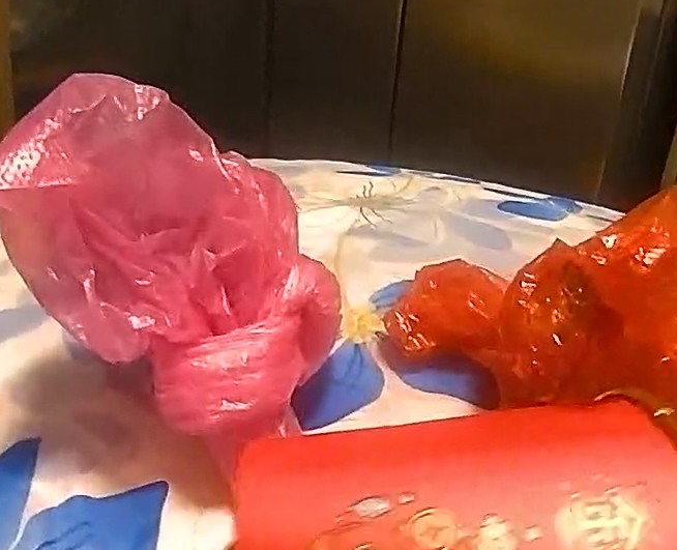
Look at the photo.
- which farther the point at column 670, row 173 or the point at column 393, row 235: The point at column 670, row 173.
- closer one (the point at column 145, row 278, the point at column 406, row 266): The point at column 145, row 278.
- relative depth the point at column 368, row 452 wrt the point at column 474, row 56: -70.4 centimeters.
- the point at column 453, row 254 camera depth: 29.1 centimeters.
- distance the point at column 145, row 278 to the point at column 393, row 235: 17.5 centimeters.
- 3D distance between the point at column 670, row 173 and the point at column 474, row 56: 31.0 centimeters.
